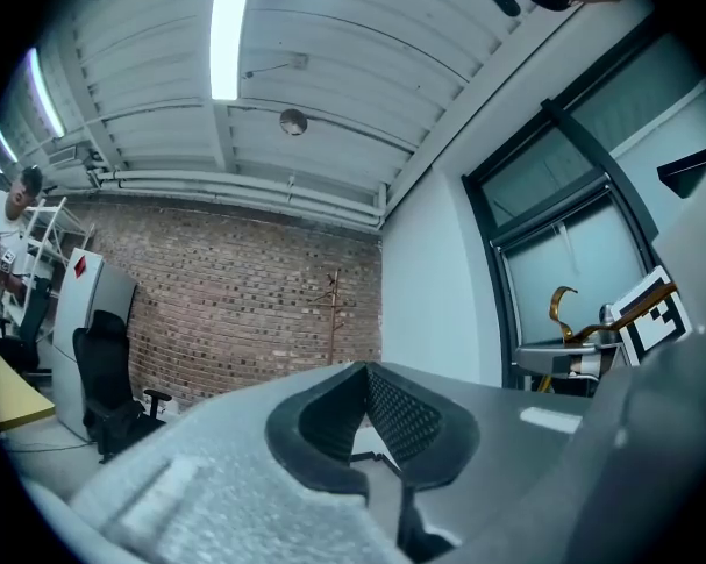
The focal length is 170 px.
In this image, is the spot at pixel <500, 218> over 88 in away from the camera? no
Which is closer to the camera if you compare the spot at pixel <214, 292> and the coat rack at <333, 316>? coat rack at <333, 316>
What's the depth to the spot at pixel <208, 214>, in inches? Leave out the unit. 60.5
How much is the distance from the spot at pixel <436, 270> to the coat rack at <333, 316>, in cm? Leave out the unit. 78.0
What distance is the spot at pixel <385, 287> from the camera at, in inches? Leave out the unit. 73.1
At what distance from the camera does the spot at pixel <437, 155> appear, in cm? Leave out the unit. 118.3
